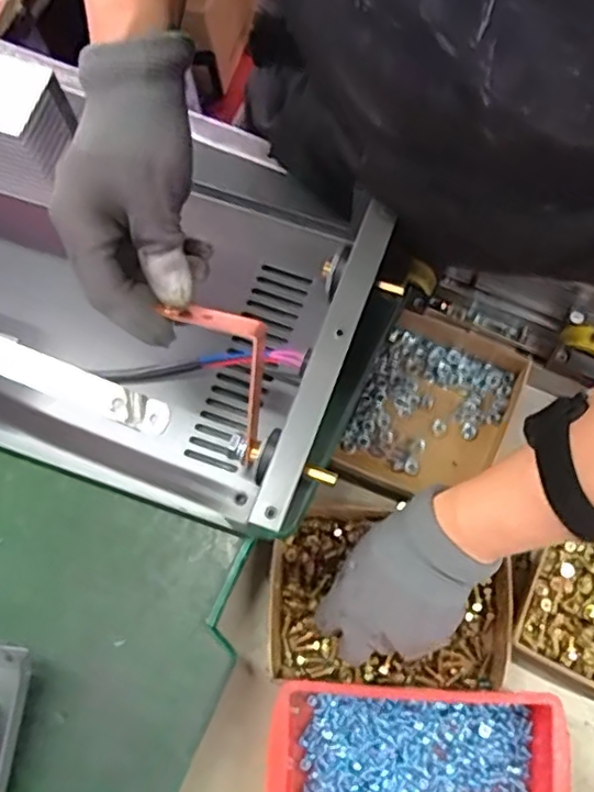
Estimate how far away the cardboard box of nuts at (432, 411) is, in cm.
54.8
